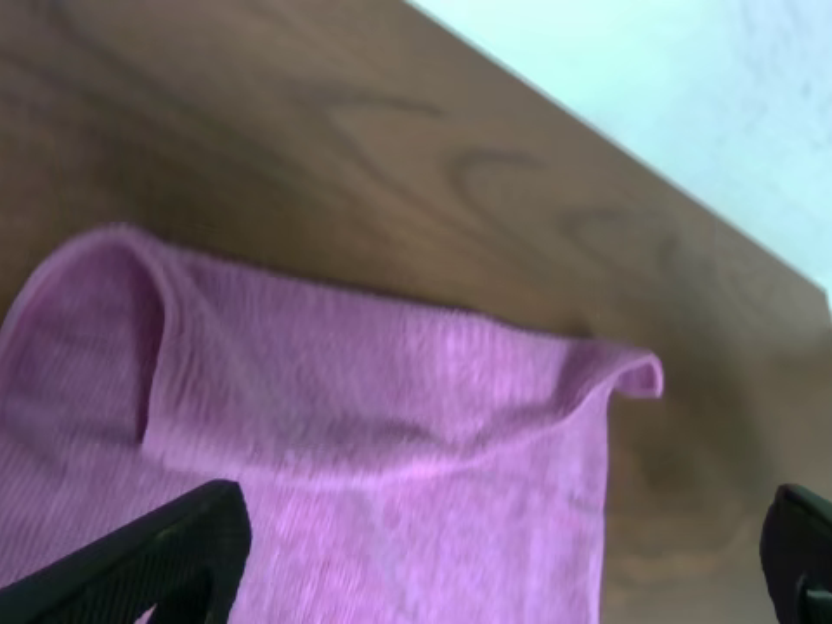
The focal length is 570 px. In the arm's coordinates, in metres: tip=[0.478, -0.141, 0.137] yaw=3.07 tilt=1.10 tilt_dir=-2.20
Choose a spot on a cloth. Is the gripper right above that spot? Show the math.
Cloth: pixel (401, 422)
Going straight down, the gripper lands at: (186, 526)
Offset right in the picture ≈ 0.080 m
Offset up in the picture ≈ 0.048 m
Picture right, in the arm's axes = (cos(yaw), sin(yaw)) = (cos(3.07), sin(3.07)) = (-0.997, 0.072)
Picture up, in the arm's axes = (-sin(yaw), cos(yaw)) = (-0.072, -0.997)
Move = offset right × picture right + offset up × picture up = 0.080 × (-0.997, 0.072) + 0.048 × (-0.072, -0.997) = (-0.083, -0.042) m
Target = tip + move = (0.478, -0.141) + (-0.083, -0.042) = (0.395, -0.183) m
Length of the move = √((-0.083)² + (-0.042)²) = 0.093 m
Lined up (within 0.02 m)? 0.093 ≥ 0.02, so no
